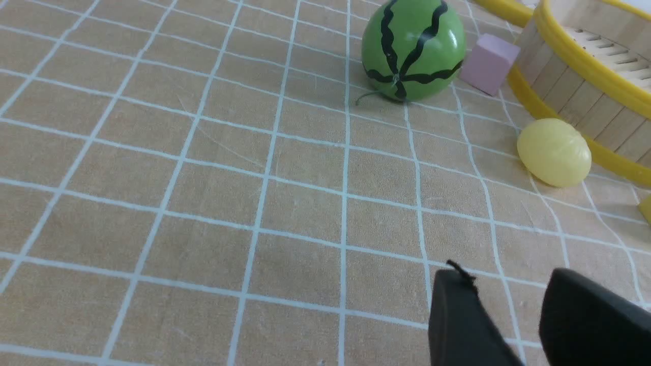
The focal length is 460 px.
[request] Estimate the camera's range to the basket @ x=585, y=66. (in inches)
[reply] 14.2 in
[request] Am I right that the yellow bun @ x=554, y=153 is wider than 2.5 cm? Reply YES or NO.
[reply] YES
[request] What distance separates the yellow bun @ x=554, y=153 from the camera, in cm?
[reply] 32.6 cm
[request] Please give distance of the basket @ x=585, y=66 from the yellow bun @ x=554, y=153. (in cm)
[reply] 8.8 cm
